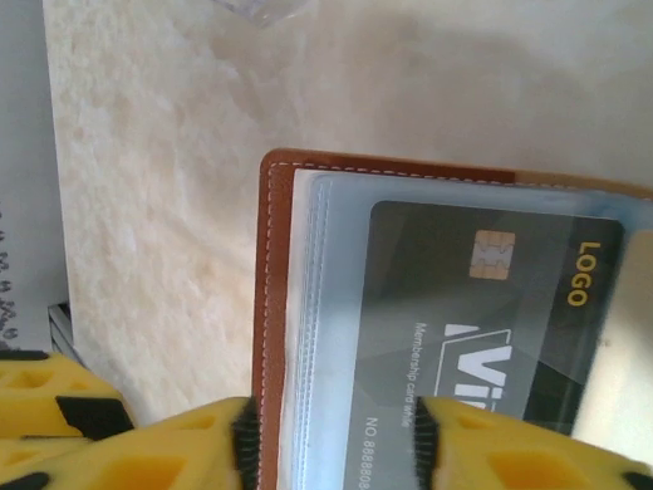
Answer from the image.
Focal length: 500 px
Question: Depth of the dark grey chip card near (485, 329) from the viewer? In centimeters, please. Round it. Leave out the unit.
Answer: 11

Question: The spot at pixel (628, 405): less than 7cm from camera?
Answer: no

Question: Which would the camera see as farther away: the spot at pixel (92, 326) or the spot at pixel (505, 263)?
Answer: spot at pixel (92, 326)

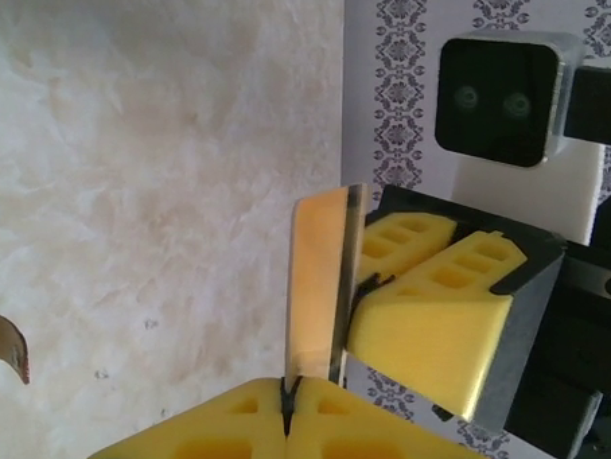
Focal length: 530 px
Question: Depth of the card near (316, 284) from the viewer? In centimeters, please. Round it. Leave out the unit.
Answer: 10

Question: The spot at pixel (600, 415): less than 20cm from camera?
Answer: no

Question: Which would the camera see as farther away: the spot at pixel (57, 6) or the spot at pixel (259, 50)?
Answer: spot at pixel (259, 50)

